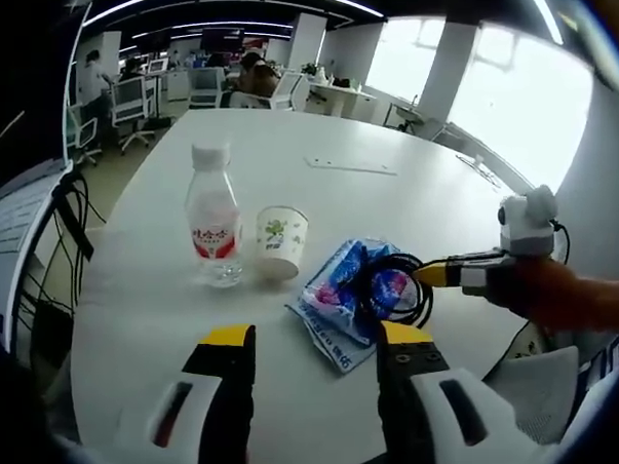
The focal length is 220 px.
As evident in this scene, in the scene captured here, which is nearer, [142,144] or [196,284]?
[196,284]

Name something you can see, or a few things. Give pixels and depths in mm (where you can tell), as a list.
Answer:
- white paper cup [281, 240]: 250 mm
- round white table [289, 141]: 628 mm
- thin flat strip [351, 165]: 575 mm
- clear water bottle [214, 228]

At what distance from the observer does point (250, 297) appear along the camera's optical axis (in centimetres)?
24.8

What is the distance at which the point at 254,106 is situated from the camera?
6.673ft

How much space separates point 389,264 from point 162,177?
471mm

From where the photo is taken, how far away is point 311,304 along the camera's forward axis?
0.763 feet

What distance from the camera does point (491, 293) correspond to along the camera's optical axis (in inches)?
6.41

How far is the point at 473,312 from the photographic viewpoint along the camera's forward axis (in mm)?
283

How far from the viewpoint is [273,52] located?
4.266m

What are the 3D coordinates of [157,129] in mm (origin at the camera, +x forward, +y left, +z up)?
(2347, 2254, 1493)

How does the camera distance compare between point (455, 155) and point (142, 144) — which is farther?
point (142, 144)

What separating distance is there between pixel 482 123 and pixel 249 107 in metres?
2.846

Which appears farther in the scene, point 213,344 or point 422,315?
point 422,315

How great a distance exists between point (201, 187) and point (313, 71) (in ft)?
11.691

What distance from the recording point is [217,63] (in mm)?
1883

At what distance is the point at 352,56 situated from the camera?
3.971 meters

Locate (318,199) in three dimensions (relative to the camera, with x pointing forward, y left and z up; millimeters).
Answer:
(424, -18, 64)

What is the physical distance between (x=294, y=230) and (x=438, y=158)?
3.529ft
